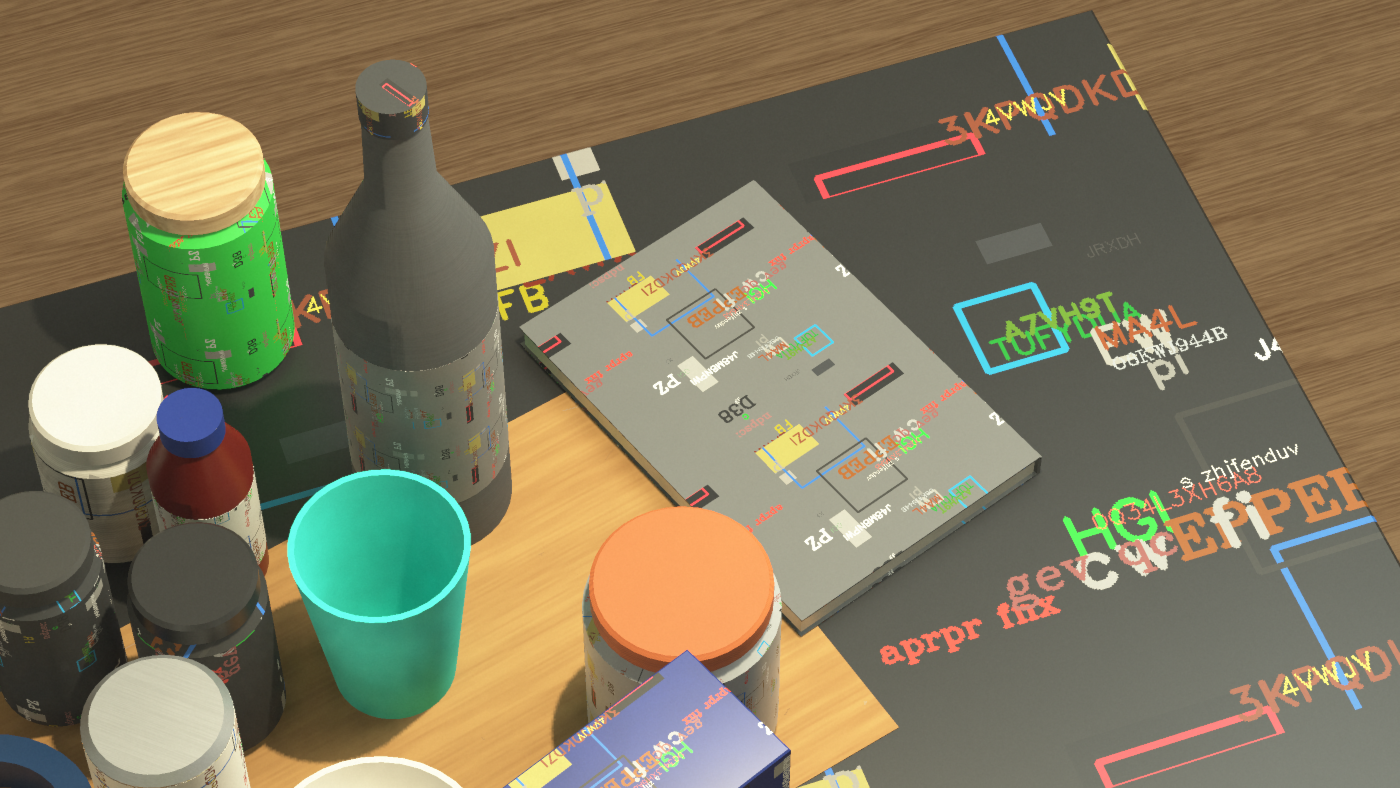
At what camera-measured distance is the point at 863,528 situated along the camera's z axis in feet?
5.73

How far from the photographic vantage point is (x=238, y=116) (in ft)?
9.31

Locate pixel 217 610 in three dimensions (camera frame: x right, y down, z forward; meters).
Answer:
(-0.212, 0.095, 1.604)

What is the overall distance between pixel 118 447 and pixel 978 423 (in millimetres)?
417

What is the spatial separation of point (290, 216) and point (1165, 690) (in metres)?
1.23

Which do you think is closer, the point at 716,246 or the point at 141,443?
the point at 141,443

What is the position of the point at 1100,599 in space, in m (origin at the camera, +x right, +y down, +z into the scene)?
(0.191, 0.098, 1.741)

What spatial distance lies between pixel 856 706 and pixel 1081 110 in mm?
385

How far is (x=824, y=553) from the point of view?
5.703 feet

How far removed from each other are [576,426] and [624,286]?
80mm

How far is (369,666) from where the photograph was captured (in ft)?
5.42

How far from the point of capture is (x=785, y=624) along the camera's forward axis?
5.684ft

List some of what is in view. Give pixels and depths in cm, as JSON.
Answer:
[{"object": "bottle", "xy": [204, 470], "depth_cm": 166.2}, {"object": "jar", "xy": [681, 606], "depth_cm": 160.3}]

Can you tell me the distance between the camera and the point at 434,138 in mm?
2826

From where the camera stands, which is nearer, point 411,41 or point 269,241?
point 269,241

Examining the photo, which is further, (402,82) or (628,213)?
(628,213)

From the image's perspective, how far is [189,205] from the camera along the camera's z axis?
170.5 cm

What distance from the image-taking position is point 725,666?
1603 mm
